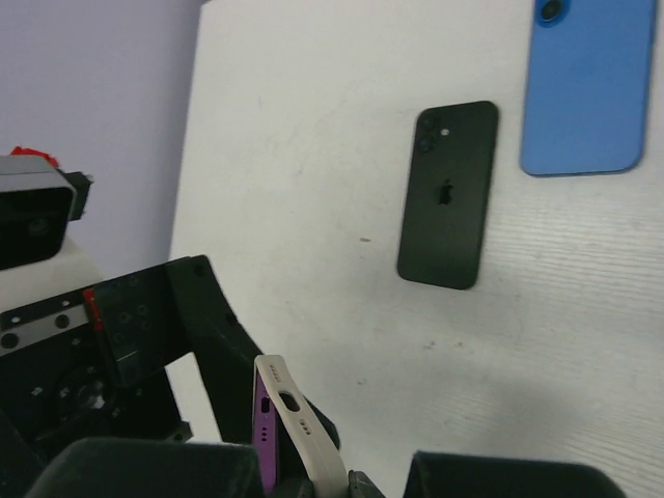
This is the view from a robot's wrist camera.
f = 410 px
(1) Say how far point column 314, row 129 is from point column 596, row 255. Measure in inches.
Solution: 10.1
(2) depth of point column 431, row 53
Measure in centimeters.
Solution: 29.9
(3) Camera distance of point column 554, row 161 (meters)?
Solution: 0.253
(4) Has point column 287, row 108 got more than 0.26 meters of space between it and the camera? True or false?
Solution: true
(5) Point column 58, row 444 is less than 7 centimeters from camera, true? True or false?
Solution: false
